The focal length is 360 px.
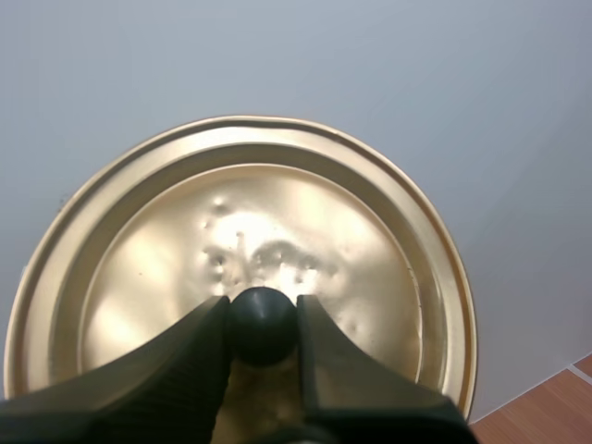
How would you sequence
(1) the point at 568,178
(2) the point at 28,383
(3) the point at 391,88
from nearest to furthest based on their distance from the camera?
(2) the point at 28,383 < (3) the point at 391,88 < (1) the point at 568,178

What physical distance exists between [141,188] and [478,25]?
1.136 ft

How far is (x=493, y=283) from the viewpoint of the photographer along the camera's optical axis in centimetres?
45.7

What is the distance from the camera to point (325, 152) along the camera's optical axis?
148 mm

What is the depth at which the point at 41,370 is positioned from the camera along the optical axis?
12.4 cm

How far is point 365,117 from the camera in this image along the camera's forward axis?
1.076 feet

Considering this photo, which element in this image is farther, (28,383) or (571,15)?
(571,15)

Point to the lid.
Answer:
[250, 230]

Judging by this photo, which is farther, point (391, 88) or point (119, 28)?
point (391, 88)

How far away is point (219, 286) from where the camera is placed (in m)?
0.14

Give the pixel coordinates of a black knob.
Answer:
(264, 324)

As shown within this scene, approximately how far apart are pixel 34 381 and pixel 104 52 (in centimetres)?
22.2

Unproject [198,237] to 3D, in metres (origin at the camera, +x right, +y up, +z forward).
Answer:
(-0.042, -0.006, 0.143)

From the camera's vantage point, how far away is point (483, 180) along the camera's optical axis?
1.301 ft

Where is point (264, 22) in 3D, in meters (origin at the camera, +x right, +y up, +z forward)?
(-0.030, 0.154, 0.278)

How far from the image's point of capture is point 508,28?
346 millimetres

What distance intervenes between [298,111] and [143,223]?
0.20m

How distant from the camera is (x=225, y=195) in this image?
14.8 centimetres

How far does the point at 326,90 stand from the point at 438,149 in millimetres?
136
